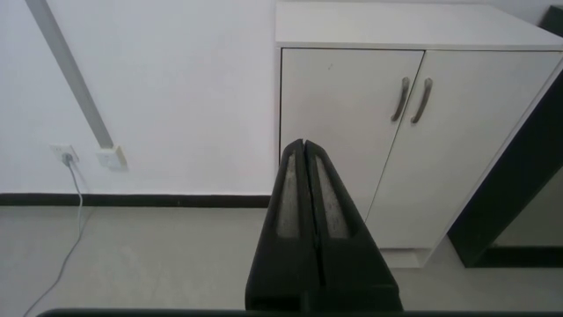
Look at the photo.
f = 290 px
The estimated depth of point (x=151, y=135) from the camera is 80.3 centimetres.
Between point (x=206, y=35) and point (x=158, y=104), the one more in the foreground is point (x=206, y=35).
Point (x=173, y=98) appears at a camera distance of 72.9 centimetres.
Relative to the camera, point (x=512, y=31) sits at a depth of 46.3 centimetres.
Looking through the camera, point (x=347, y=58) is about 41.9 centimetres away.
